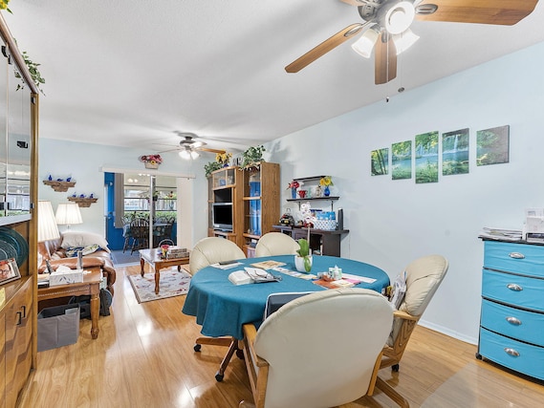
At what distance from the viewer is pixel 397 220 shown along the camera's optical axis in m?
3.02

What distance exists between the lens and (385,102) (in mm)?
3132

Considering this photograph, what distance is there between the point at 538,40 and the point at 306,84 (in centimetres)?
181

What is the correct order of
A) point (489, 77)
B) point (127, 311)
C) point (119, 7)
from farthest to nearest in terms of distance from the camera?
point (127, 311) > point (489, 77) > point (119, 7)

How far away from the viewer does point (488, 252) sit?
7.06 ft

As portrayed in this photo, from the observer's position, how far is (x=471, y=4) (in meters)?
1.25

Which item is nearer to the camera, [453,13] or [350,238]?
[453,13]

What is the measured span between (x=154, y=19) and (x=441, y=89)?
2673mm

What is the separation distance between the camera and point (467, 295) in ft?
8.28

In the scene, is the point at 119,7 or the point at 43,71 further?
the point at 43,71

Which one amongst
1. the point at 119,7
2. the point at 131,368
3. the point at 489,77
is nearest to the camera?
the point at 119,7

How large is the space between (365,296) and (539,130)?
2.28 meters

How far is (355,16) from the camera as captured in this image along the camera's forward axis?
174 cm

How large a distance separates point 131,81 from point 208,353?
2.65 metres

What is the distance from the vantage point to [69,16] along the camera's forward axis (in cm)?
162

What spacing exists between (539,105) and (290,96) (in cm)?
212

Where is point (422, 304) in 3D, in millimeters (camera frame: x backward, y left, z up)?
(-1561, -873, -588)

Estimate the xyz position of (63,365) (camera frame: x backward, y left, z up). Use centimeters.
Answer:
(-194, 164, -127)

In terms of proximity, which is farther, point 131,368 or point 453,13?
point 131,368

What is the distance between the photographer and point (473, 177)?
248cm

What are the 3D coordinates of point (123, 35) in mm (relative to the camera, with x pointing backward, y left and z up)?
(-1821, 1079, 1220)

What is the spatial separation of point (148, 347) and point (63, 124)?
11.6 ft

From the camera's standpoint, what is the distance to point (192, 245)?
20.2 ft
